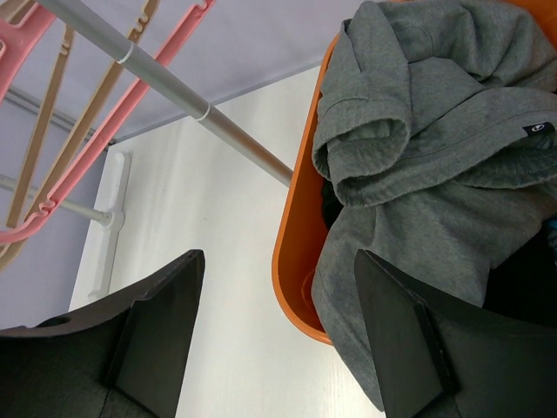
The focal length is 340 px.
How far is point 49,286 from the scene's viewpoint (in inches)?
31.09

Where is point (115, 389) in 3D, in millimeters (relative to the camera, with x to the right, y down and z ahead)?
(-36, 38, 72)

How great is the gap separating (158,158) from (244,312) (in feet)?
1.482

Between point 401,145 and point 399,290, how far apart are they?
0.222m

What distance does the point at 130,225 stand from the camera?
2.551 ft

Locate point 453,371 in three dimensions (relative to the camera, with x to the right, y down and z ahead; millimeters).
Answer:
(33, 31, 66)

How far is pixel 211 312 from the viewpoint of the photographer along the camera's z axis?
0.579m

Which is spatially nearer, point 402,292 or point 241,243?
point 402,292

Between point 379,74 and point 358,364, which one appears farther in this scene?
point 379,74

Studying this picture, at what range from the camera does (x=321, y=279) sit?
1.078ft

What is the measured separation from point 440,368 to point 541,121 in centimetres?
27.5

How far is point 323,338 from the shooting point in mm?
299

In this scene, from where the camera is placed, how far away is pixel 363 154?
31.1cm

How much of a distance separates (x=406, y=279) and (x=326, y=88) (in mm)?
309

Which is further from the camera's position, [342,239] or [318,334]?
[342,239]

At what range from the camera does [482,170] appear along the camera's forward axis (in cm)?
30.7

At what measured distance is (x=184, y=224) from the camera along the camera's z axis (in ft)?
2.247
